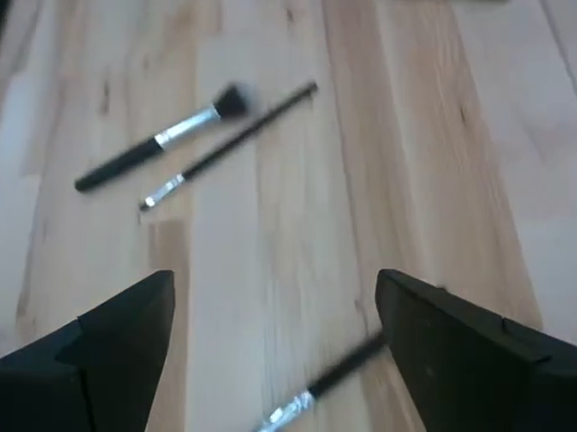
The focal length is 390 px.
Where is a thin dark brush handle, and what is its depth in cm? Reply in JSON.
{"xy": [143, 151], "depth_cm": 26.9}
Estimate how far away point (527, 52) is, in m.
0.22
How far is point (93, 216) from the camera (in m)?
0.27
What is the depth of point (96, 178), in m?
0.28
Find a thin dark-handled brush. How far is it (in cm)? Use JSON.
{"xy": [197, 168], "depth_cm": 25.8}
